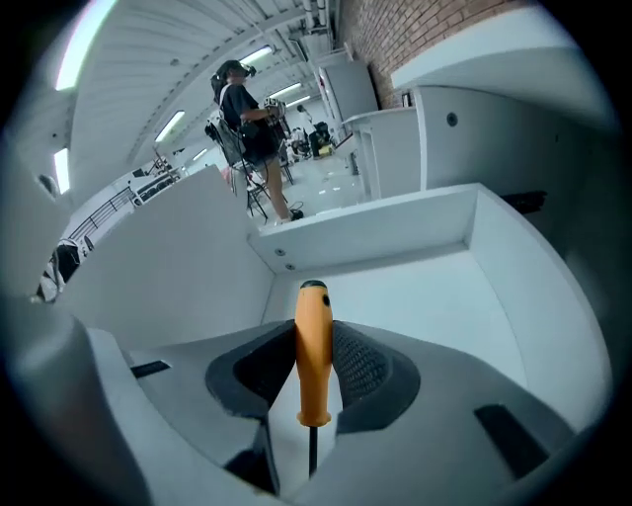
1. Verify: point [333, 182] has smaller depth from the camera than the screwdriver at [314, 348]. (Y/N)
N
